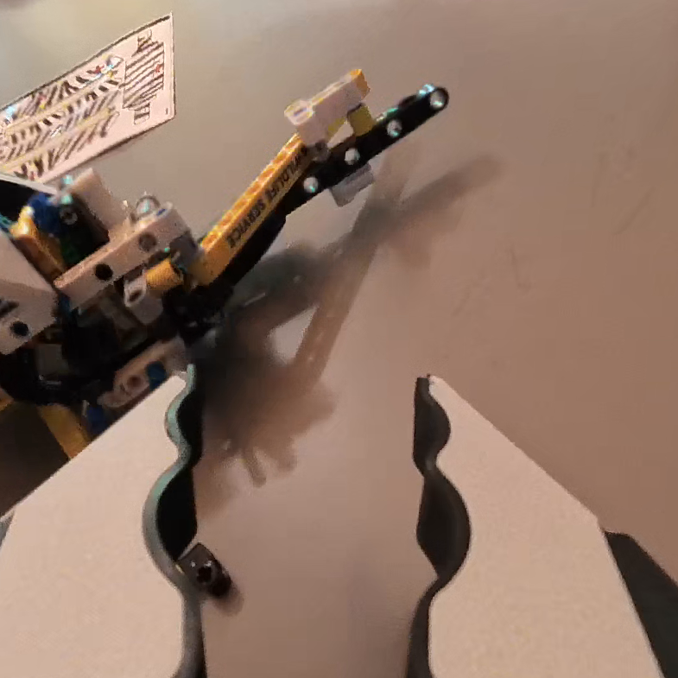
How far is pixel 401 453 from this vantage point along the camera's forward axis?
187 millimetres

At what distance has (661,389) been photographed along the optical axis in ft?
0.56

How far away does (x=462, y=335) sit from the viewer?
0.20 metres

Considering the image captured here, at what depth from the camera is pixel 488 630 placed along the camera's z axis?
0.242 feet

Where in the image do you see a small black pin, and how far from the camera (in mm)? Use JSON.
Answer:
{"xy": [209, 575], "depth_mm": 178}

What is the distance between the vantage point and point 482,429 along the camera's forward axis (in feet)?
0.37
